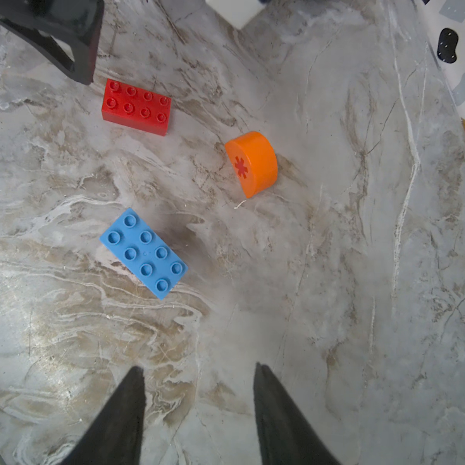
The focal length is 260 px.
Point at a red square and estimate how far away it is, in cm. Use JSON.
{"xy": [133, 107], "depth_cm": 25.5}
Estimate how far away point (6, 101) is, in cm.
24.4
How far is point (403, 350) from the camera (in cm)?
36.0
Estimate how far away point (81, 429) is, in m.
0.249
